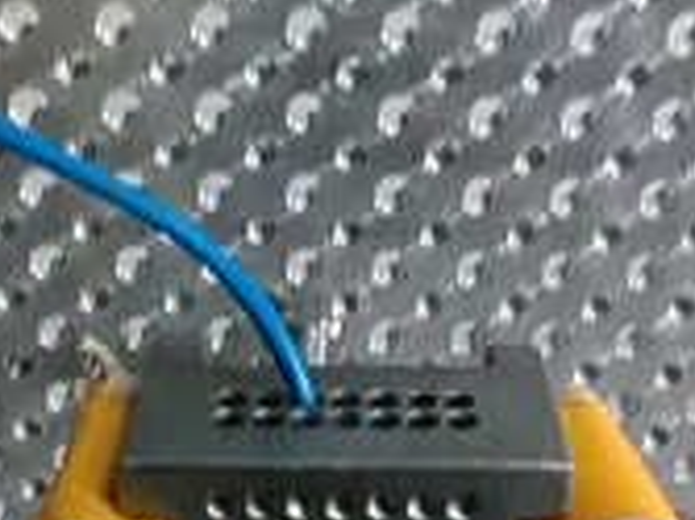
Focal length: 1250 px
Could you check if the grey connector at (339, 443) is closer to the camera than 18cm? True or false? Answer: True
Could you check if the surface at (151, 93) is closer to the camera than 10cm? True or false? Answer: False
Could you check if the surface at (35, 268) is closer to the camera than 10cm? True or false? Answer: False
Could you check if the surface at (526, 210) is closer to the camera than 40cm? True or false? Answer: True
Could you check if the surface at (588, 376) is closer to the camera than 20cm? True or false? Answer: False
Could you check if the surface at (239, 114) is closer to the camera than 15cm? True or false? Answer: False
